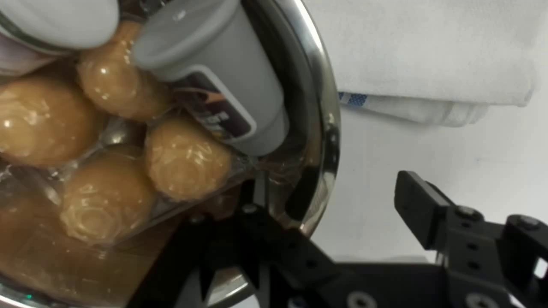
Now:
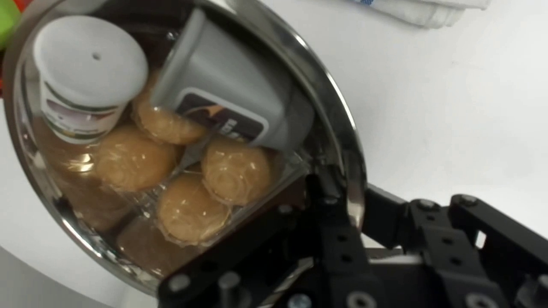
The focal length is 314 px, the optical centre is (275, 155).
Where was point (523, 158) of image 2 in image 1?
out of view
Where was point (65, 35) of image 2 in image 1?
out of view
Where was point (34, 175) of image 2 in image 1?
out of view
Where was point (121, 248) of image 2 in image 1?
out of view
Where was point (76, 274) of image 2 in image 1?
out of view
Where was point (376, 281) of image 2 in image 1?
on the gripper
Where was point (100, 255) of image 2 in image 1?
out of view
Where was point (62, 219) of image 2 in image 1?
out of view
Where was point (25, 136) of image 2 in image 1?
out of view
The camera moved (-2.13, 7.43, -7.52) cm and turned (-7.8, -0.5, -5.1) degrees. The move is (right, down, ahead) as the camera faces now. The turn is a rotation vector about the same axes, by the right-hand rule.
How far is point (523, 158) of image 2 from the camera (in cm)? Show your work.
In image 1: out of view, so can't triangulate
Estimated depth ~ 35.2 cm
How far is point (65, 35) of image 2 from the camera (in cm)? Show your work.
In image 1: out of view, so can't triangulate
Estimated depth ~ 13.9 cm
